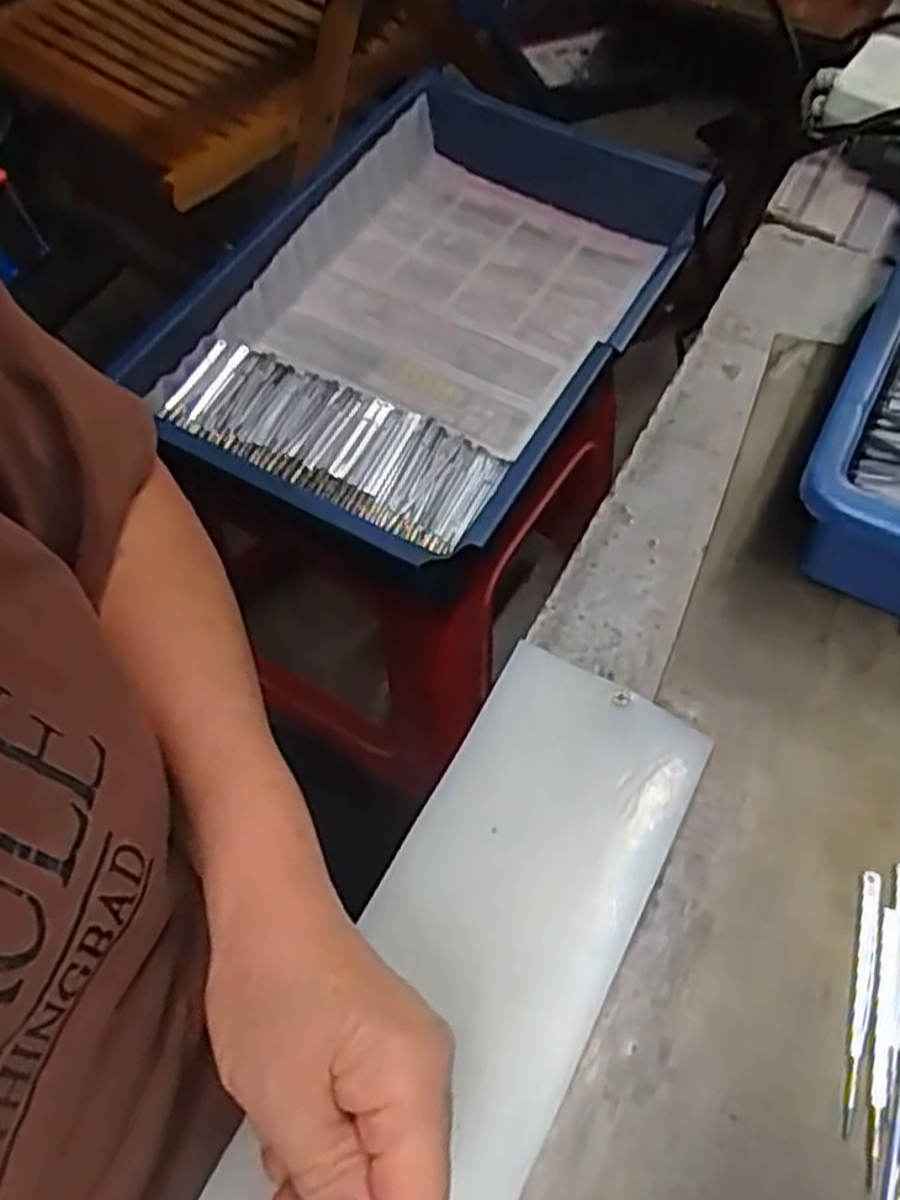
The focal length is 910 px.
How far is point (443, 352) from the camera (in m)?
0.632
